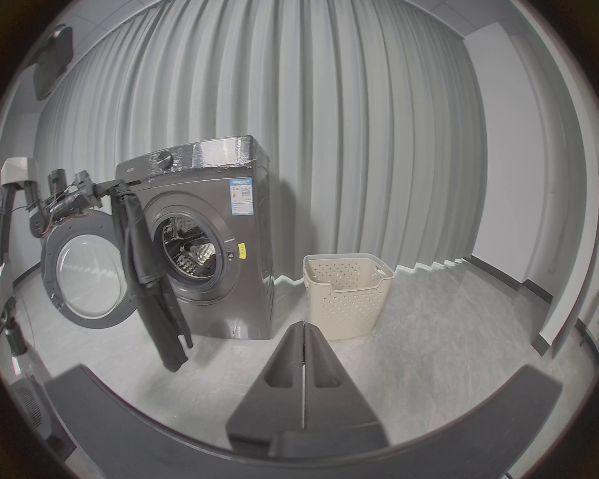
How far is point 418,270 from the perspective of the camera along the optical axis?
1334 millimetres

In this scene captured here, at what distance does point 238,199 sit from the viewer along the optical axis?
0.472m

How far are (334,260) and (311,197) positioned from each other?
1.573ft

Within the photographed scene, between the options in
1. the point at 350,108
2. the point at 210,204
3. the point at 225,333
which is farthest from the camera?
the point at 350,108

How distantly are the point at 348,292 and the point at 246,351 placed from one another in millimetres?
543

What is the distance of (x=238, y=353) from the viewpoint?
2.050ft

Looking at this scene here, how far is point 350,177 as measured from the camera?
3.342ft

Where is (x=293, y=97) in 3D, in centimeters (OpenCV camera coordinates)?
(-3.7, -87.5, 80.2)

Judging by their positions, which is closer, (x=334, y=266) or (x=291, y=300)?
(x=334, y=266)

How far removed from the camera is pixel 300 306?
3.148ft

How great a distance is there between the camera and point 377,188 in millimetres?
1054

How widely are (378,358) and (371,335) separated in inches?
5.47

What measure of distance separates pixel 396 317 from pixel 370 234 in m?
0.613

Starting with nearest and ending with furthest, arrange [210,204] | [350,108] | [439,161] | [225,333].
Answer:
[210,204] < [225,333] < [350,108] < [439,161]

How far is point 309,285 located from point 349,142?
0.912 meters

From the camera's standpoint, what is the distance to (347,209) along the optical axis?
1095mm

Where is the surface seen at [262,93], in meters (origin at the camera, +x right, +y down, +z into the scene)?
(-0.220, -0.876, 0.749)

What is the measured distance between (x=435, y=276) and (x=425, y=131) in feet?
4.064

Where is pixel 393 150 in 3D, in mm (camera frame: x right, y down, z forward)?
(665, -634, 967)

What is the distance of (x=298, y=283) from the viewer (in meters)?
1.193

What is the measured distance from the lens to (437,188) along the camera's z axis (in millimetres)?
1046

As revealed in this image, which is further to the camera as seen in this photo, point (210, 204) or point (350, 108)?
point (350, 108)

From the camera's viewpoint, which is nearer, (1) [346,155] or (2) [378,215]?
(1) [346,155]
